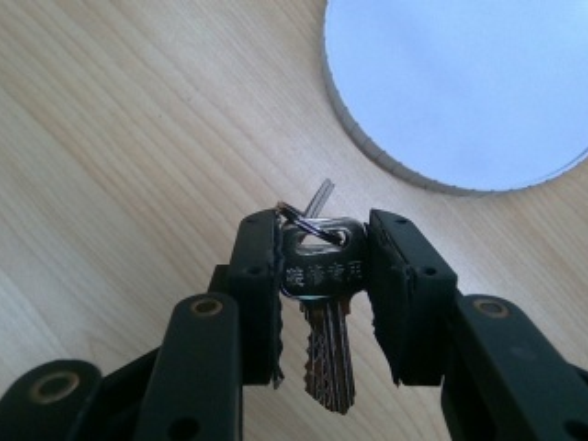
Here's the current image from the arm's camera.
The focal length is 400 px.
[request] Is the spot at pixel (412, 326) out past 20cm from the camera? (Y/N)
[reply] N
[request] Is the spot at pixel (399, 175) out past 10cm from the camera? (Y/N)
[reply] Y
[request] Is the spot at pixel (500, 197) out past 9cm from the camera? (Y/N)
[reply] Y
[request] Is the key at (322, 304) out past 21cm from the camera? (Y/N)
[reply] N
